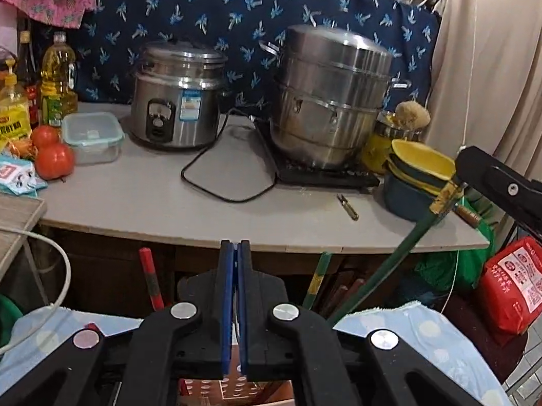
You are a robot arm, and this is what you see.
[request] To get the steel rice cooker out of the picture by the shortest sideways route, do I slide it right or left?
[reply] Left.
[request] Would a person facing the camera need to reach to their left to get the steel rice cooker?
[reply] No.
